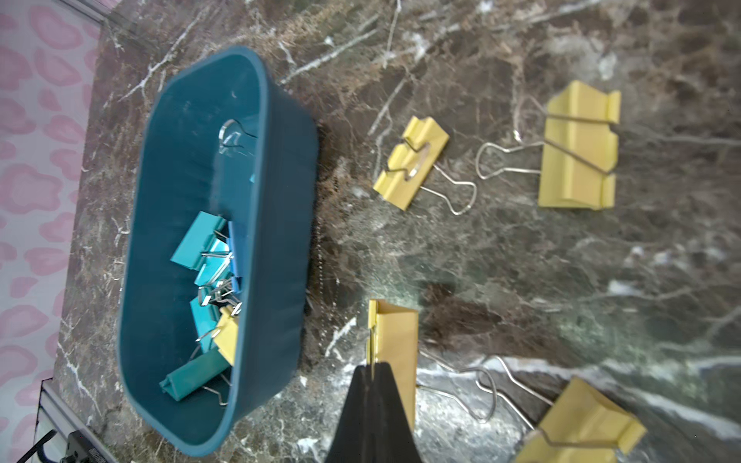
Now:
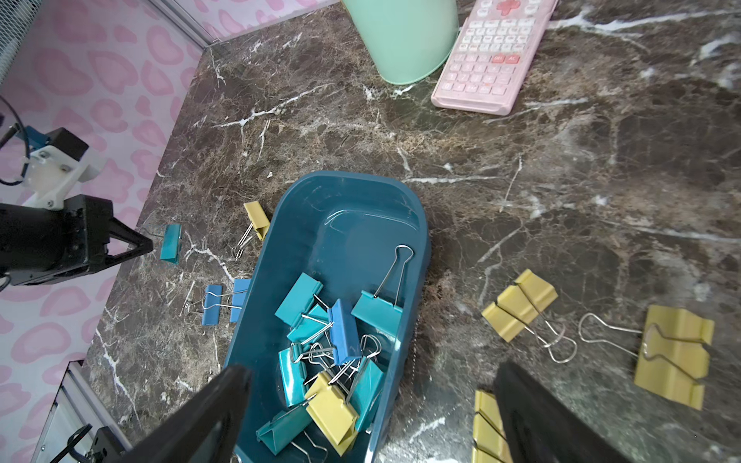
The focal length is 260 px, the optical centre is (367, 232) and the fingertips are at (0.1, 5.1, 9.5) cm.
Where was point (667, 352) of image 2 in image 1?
[558, 138]
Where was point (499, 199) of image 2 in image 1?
[381, 54]
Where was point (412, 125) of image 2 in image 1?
[290, 11]
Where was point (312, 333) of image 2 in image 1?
[217, 270]
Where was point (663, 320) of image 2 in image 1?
[556, 106]
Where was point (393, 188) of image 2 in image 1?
[240, 58]
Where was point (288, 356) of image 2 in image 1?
[198, 302]
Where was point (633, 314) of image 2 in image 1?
[534, 126]
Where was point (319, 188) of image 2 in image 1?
[189, 106]
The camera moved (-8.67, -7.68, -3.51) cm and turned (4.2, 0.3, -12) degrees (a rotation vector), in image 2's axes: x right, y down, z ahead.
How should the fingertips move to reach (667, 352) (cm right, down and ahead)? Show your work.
Same point in image 1: (558, 138)
Lens distortion: small, but non-square pixels can throw off triangulation
Depth ≈ 15.7 cm
Right of the camera ≈ 18.2 cm
Down from the camera ≈ 6.8 cm
From the fingertips = (right, down, depth) - fingertips = (18.2, 6.8, 15.7) - (0.1, 5.1, 9.5) = (18.1, 1.7, 6.2) cm
Between the fingers? no
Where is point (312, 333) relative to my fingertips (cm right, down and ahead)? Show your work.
Same point in image 1: (217, 270)
Lens distortion: small
Corrected for the turn = (217, 270) rotated by (-4.2, -0.3, 12) degrees = (207, 257)
Shift in x = 207 - 312 = -105 px
Pixels from centre = 207 - 367 = -160 px
Depth = (focal length × move right - pixels from centre × move ahead) / shift = (260 × (-8.67) - (-160) × (-3.51)) / (-105) = (-2254.2 - 561.6) / (-105) = -2815.8 / (-105) = 26.8 cm
Right of the camera ≈ -5.7 cm
Down from the camera ≈ 9.7 cm
From the fingertips = (right, down, depth) - fingertips = (-5.7, 9.7, 26.8) - (0.1, 5.1, 9.5) = (-5.8, 4.6, 17.3) cm
Between the fingers? no
